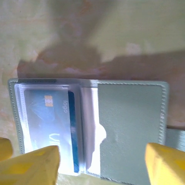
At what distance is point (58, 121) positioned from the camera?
149mm

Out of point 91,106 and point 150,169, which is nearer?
point 150,169

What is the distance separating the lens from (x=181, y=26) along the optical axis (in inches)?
4.30

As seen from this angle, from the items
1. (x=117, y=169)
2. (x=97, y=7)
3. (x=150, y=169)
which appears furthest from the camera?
(x=117, y=169)

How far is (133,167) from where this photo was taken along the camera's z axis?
0.142 m

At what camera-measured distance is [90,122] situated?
0.473 feet

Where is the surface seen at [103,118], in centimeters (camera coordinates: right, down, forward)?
(1.0, 2.5, 14.0)

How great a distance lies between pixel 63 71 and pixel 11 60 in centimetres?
6.3

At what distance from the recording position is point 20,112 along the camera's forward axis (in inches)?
6.35

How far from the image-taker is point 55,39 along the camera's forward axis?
0.145 m

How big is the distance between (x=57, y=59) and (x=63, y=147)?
89 mm

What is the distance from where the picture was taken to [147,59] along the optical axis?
12.2 cm

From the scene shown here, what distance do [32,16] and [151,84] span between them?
0.424ft

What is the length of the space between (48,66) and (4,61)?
56 millimetres

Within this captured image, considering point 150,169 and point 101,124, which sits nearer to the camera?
point 150,169

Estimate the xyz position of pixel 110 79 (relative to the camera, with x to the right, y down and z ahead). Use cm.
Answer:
(1.6, -1.2, 13.6)

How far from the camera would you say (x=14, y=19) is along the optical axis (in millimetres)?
154
